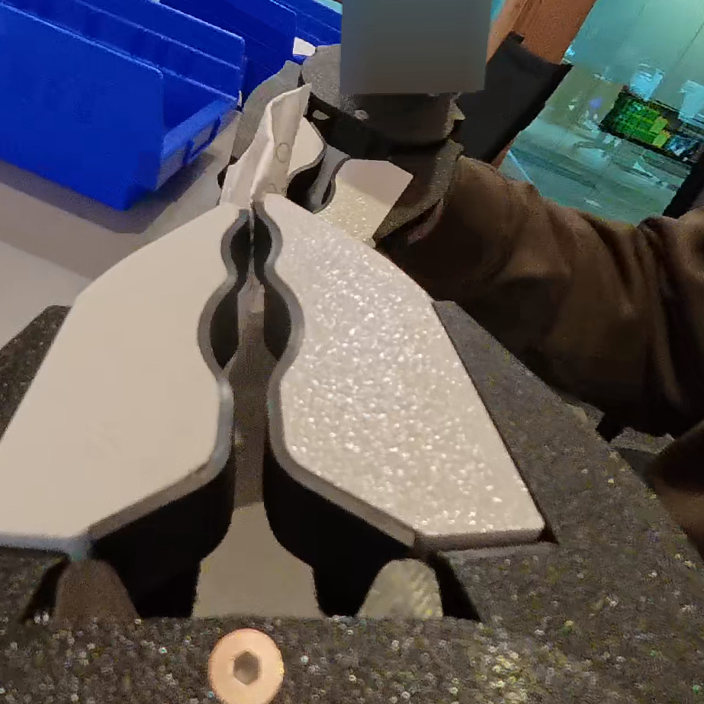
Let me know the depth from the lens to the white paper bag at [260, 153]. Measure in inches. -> It's 6.8 in away.
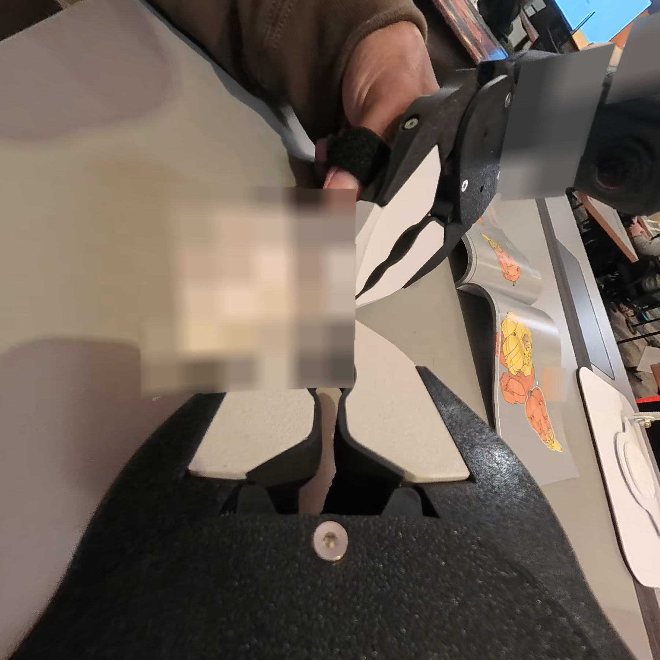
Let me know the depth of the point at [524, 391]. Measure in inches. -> It's 10.4 in away.
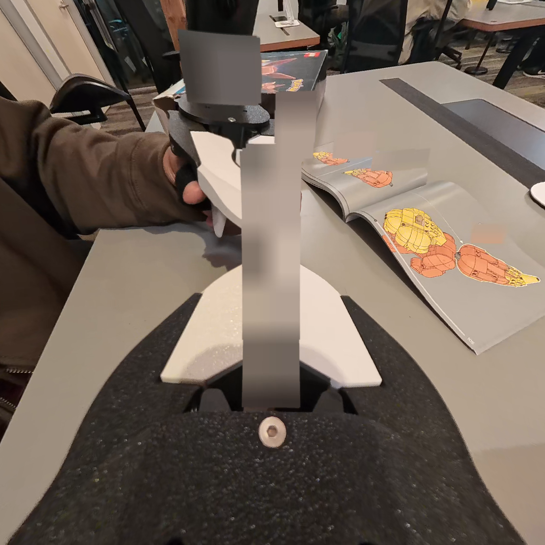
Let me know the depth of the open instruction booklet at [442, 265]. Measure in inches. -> It's 8.8 in away.
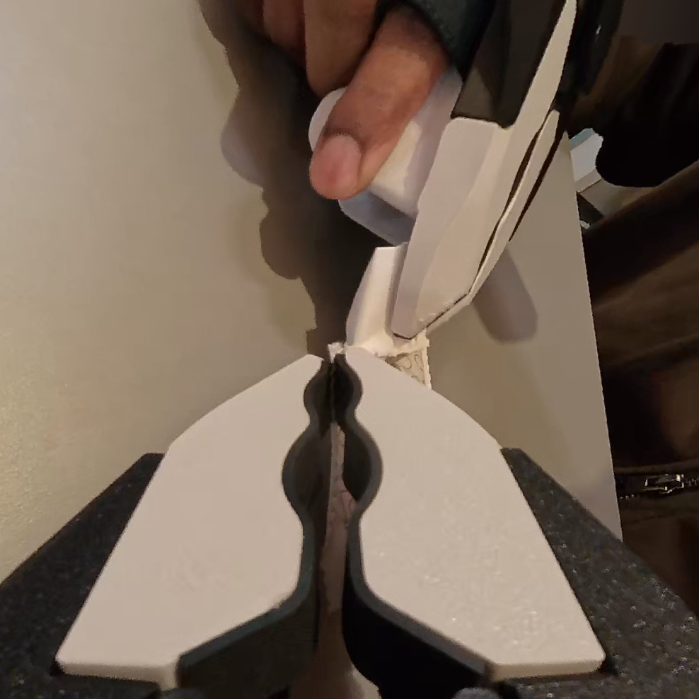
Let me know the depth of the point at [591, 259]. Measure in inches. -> It's 14.7 in away.
